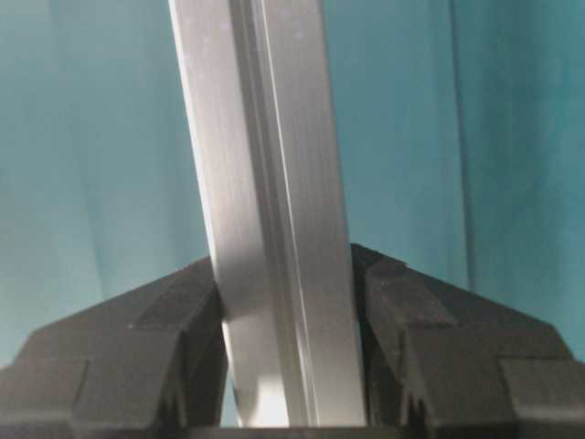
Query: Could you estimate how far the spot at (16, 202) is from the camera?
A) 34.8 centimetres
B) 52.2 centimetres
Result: B
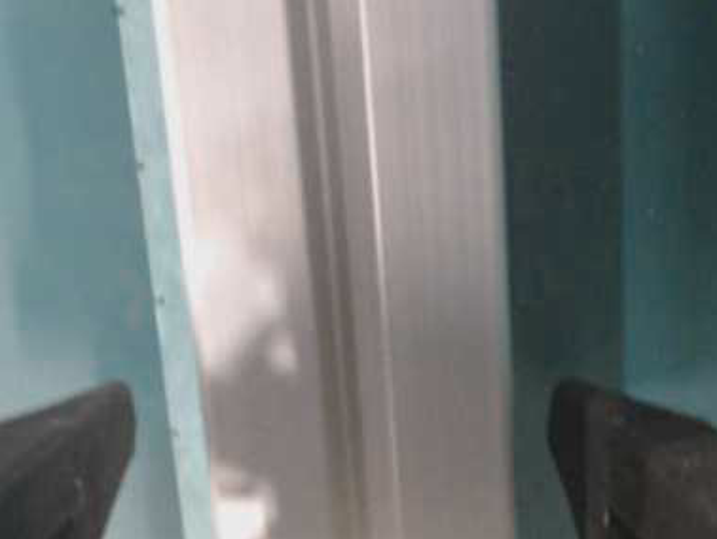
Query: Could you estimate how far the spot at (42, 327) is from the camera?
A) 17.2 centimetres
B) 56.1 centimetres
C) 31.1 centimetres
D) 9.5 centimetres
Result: A
